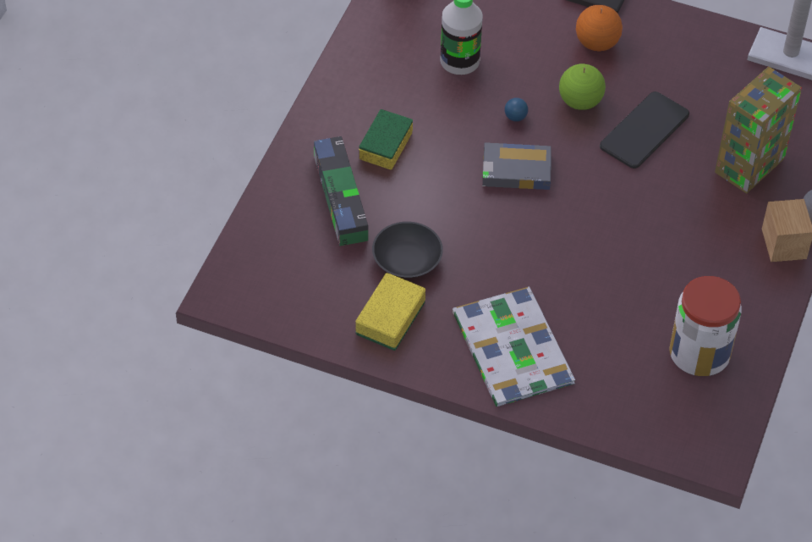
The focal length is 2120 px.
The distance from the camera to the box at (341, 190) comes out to 321 centimetres.
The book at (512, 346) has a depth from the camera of 308 centimetres.
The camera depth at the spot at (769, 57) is 343 centimetres.
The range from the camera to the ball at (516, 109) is 332 centimetres.
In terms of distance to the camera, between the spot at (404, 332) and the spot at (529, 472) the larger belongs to the spot at (529, 472).
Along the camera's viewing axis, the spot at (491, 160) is 327 centimetres out.
